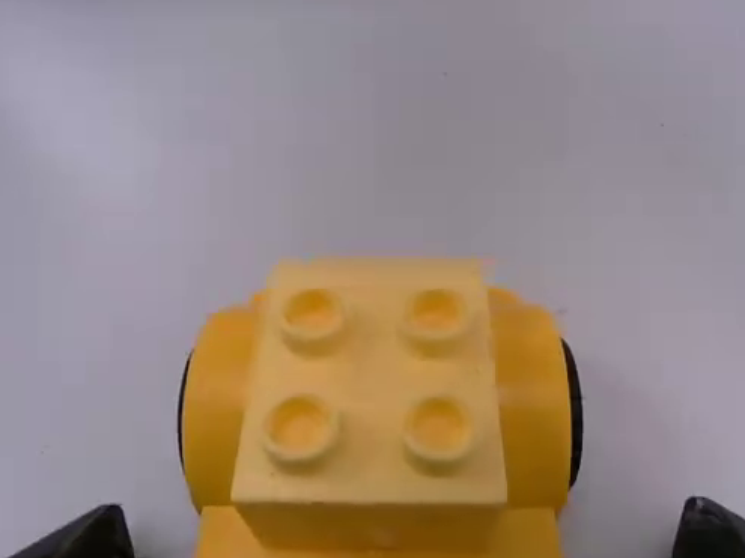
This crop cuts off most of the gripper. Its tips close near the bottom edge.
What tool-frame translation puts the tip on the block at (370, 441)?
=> left by 0.4 centimetres, up by 2.9 centimetres, back by 1.3 centimetres
